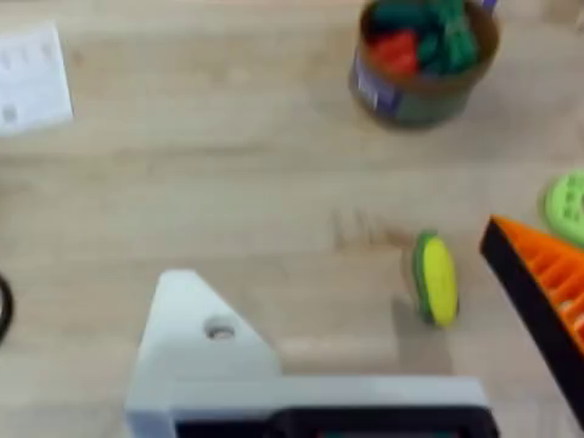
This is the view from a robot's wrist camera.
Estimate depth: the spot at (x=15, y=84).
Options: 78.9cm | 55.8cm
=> 55.8cm
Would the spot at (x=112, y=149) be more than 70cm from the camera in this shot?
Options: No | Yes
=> No
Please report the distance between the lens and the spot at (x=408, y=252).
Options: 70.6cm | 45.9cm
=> 45.9cm
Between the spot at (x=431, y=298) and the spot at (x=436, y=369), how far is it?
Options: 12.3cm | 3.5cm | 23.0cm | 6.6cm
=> 6.6cm
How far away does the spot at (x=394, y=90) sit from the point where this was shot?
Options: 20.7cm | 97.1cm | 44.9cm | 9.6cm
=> 44.9cm
